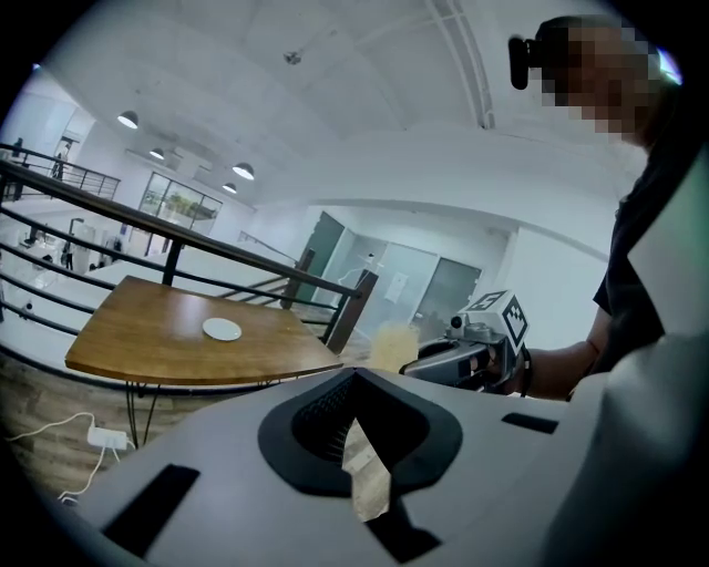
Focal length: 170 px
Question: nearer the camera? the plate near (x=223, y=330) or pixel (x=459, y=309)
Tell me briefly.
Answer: Of the plate near (x=223, y=330) and pixel (x=459, y=309), the shallower in depth is the plate near (x=223, y=330).

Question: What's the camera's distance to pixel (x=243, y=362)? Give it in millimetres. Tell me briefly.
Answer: In camera coordinates, pixel (x=243, y=362) has a depth of 512 mm.

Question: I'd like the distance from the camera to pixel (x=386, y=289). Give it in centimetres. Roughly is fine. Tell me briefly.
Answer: Pixel (x=386, y=289) lies at roughly 407 cm from the camera.

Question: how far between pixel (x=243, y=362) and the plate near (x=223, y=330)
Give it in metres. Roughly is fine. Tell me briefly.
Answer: The vector from pixel (x=243, y=362) to the plate near (x=223, y=330) has a length of 0.19 m.

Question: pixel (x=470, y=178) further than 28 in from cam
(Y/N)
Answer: Y.

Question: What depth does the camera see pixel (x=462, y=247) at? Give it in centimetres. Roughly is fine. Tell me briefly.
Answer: The distance from the camera to pixel (x=462, y=247) is 315 cm.

